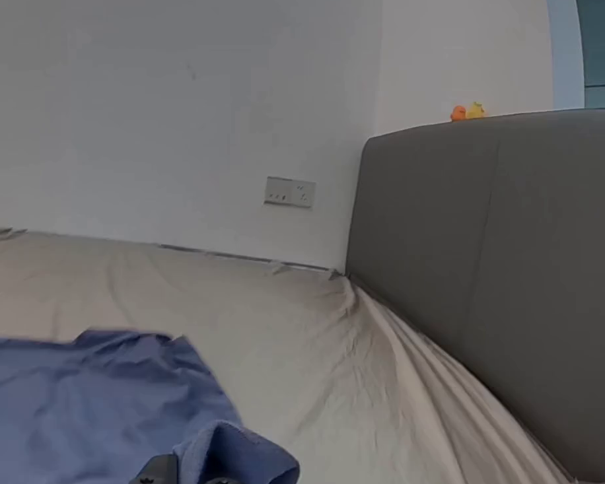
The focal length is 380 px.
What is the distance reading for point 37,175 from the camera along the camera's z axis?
1.13 metres

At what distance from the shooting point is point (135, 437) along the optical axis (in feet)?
0.98

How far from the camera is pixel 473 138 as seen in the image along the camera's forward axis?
75.0cm

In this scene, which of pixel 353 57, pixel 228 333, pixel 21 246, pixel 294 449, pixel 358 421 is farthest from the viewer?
pixel 353 57

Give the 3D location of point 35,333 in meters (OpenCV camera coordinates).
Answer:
(-0.390, 0.130, 0.443)

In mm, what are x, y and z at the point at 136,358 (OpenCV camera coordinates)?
(-211, 149, 432)

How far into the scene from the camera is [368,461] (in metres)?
0.37

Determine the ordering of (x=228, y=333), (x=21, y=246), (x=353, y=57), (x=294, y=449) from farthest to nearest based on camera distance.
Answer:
(x=353, y=57) > (x=21, y=246) > (x=228, y=333) > (x=294, y=449)

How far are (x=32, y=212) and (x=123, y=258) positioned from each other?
55.5 centimetres

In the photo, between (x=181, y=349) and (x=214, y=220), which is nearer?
(x=181, y=349)

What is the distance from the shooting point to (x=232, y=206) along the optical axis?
4.385 ft

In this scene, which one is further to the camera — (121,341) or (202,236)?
(202,236)

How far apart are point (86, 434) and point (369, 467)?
302mm

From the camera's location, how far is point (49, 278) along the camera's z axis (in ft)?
2.21

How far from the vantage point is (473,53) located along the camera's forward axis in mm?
856

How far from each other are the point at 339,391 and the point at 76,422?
1.176 feet

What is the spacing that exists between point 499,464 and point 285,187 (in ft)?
3.70

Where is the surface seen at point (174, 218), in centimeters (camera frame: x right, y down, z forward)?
(-45.4, -9.0, 129.2)

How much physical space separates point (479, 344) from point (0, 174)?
1.57 meters

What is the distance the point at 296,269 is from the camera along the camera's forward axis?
1.31m

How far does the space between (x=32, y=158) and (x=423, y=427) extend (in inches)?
56.63

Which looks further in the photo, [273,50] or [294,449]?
[273,50]

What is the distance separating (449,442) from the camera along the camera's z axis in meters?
0.43
